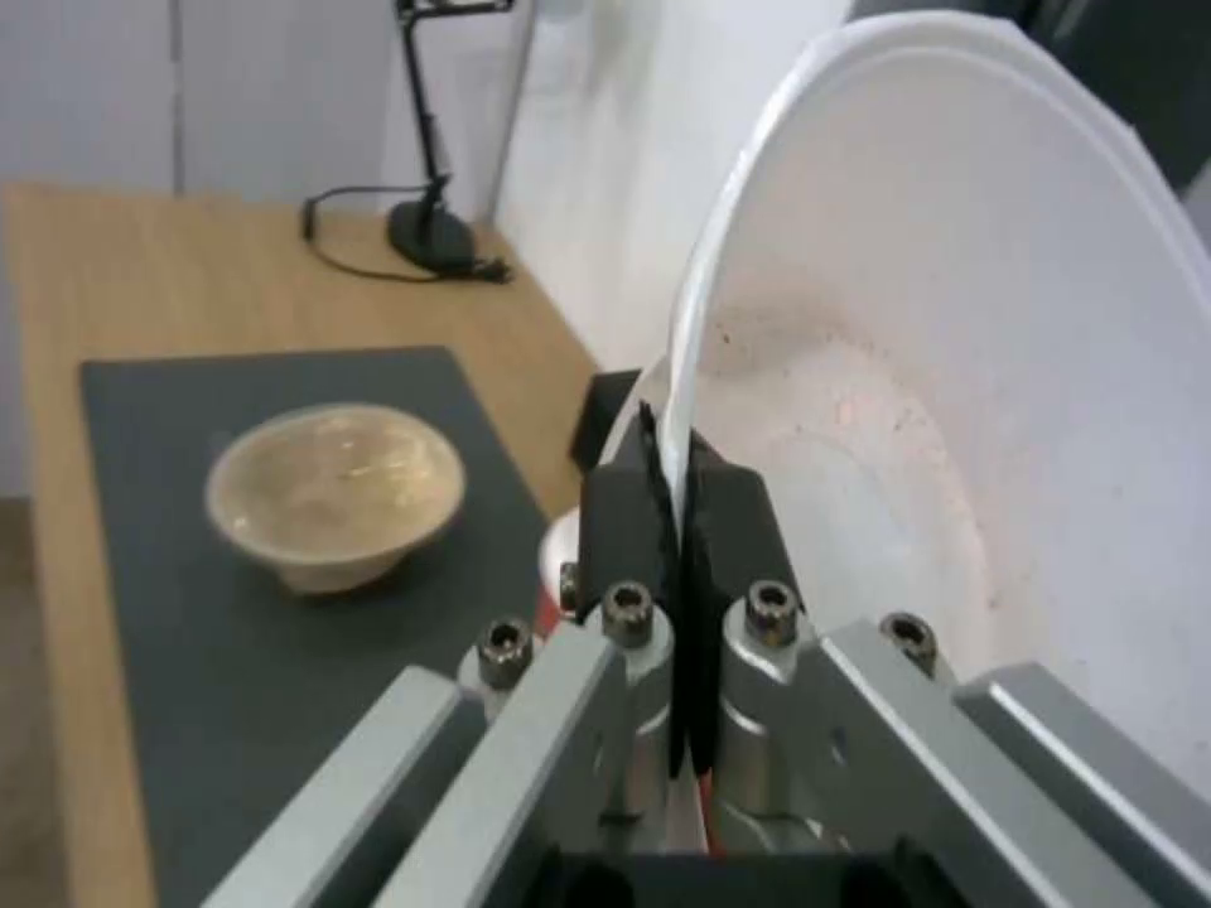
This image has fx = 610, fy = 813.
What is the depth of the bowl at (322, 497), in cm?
54.9
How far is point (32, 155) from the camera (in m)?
0.994
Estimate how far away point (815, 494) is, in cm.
19.9
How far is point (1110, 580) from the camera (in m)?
0.190
